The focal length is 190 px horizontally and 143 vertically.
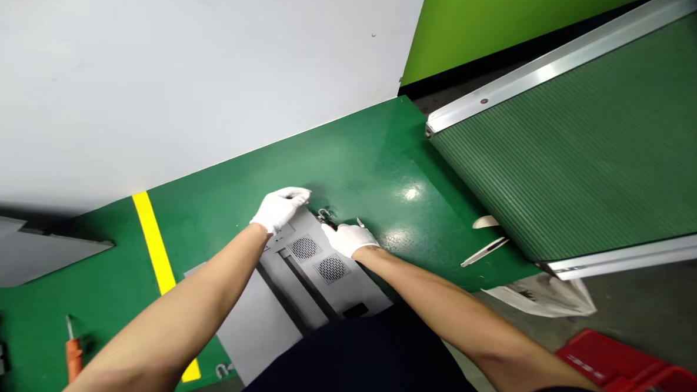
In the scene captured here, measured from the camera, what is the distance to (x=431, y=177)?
538 millimetres

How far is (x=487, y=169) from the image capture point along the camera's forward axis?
1.331ft

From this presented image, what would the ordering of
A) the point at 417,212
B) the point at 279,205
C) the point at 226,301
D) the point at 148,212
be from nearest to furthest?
the point at 226,301
the point at 279,205
the point at 417,212
the point at 148,212

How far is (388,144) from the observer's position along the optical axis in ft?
1.889

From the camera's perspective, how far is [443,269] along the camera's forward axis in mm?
474

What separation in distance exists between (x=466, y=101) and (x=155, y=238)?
3.135 feet

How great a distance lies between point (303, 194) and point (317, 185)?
0.501 ft

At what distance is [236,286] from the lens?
0.853ft

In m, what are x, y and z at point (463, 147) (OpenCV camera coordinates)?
(0.248, -0.140, 0.421)

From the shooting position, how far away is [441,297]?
270 mm

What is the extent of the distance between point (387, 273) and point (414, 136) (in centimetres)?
49.2

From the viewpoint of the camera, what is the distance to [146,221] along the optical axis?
0.571 m

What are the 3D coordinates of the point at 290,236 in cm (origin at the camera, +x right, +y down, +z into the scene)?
(-15.2, 13.9, 47.6)

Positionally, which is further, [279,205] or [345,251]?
[345,251]

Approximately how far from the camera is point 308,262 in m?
0.448

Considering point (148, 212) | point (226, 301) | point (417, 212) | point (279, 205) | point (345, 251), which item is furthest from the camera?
point (148, 212)

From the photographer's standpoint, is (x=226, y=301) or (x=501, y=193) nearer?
(x=226, y=301)

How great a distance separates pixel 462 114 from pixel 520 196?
0.252 metres

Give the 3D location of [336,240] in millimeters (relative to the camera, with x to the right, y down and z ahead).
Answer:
(-29, 133, 411)

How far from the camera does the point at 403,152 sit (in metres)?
0.558

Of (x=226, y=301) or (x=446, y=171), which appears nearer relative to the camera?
(x=226, y=301)

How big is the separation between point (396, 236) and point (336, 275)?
0.200m

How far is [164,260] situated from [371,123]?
2.751ft
